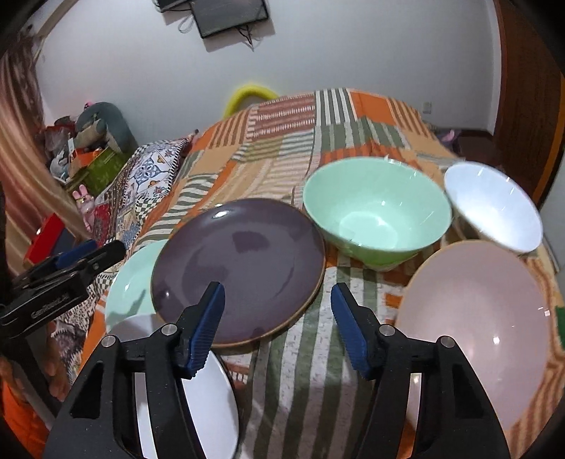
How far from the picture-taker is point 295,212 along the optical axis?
0.247 m

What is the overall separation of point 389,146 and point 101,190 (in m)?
1.509

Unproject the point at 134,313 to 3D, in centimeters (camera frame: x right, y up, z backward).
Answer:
(-20.6, -11.7, -23.9)

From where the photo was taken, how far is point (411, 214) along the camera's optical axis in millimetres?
202

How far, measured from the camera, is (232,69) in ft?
3.391

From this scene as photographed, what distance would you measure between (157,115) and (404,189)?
156.8 centimetres

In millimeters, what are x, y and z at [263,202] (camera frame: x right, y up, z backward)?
(-23, 34, -269)

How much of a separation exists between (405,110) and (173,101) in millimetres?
1333

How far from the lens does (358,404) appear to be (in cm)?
11.2

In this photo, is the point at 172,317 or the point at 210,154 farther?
the point at 210,154

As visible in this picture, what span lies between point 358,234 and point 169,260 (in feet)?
0.720

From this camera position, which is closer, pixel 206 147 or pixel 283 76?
pixel 206 147

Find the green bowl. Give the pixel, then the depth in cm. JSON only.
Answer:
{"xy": [375, 212], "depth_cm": 23.4}

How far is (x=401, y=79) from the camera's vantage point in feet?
3.460

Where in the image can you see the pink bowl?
(477,318)

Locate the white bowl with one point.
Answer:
(495,208)

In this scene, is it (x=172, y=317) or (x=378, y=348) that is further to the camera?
(x=172, y=317)

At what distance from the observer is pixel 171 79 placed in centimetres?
100.7

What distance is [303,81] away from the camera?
1122 millimetres

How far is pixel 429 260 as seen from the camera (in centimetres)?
13.6
